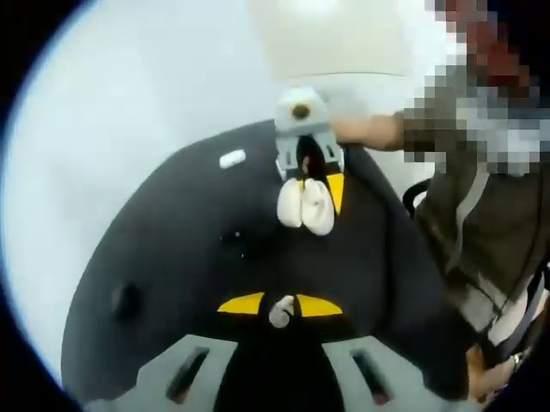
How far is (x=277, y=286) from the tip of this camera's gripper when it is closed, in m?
0.033

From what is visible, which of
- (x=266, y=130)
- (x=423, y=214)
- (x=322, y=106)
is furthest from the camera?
(x=266, y=130)

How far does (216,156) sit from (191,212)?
0.231 metres

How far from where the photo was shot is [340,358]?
46 millimetres

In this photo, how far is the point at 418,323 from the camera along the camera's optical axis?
0.302 ft

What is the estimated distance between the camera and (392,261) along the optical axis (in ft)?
0.461

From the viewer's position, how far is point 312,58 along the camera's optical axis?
1.543 feet

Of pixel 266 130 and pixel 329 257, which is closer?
pixel 329 257

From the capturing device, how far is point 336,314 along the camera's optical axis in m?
0.077

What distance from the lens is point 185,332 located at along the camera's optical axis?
129mm

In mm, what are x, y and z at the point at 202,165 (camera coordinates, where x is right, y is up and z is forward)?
(-204, 123, 429)

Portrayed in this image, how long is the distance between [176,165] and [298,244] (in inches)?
20.81

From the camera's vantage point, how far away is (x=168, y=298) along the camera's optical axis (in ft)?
0.527

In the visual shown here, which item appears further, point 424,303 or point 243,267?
point 243,267

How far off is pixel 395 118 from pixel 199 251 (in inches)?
16.66

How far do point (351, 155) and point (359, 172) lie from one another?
0.061 m

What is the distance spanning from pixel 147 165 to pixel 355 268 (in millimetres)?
748

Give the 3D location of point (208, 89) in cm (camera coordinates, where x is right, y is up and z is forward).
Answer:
(-28.7, 48.5, 55.4)

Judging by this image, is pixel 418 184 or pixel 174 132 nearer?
pixel 418 184

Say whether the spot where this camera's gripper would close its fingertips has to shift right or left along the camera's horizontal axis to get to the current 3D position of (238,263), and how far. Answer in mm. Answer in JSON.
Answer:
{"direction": "left", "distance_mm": 42}

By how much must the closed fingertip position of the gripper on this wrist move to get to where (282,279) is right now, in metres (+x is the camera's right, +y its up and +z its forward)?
(0.004, -0.010, 0.033)

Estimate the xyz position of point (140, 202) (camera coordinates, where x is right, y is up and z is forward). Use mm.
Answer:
(-379, 26, 382)

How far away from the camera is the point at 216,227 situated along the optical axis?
230mm

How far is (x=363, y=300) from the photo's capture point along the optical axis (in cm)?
12.4

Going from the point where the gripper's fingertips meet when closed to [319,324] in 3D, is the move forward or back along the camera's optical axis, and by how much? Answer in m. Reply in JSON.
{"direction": "back", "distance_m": 0.054}

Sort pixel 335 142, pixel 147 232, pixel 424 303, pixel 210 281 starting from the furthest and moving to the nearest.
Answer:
pixel 147 232 > pixel 335 142 > pixel 210 281 > pixel 424 303

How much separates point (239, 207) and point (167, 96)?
71.4cm
